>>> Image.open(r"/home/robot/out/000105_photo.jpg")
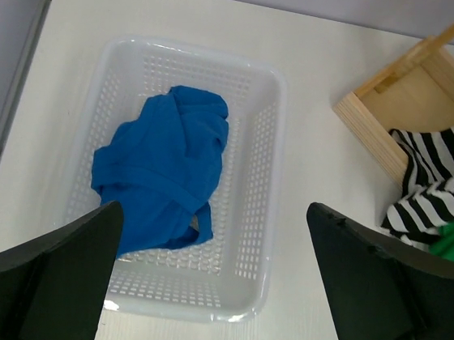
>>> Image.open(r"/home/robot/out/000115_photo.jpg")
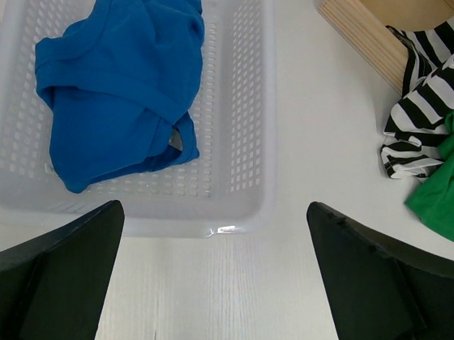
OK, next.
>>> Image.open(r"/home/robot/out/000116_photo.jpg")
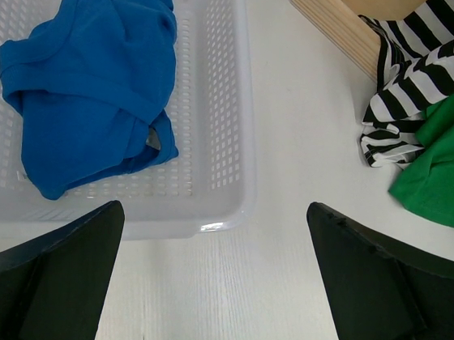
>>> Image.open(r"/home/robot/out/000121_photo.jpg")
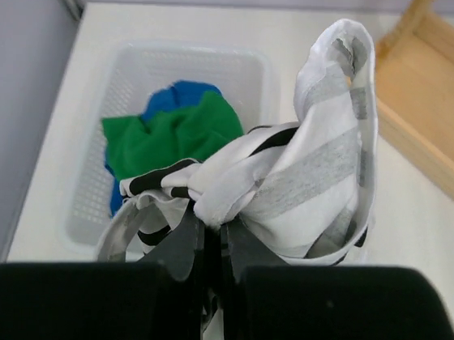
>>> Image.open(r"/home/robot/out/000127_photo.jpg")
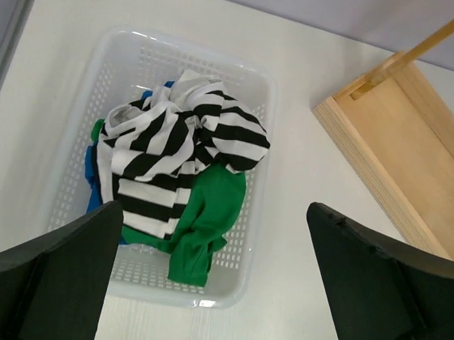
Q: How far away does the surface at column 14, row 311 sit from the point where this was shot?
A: 6.9 cm
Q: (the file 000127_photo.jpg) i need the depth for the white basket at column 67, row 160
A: 38.4 cm
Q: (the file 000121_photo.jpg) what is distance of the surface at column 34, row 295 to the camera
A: 3.2 cm
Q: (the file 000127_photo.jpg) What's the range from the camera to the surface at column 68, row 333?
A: 9.4 cm
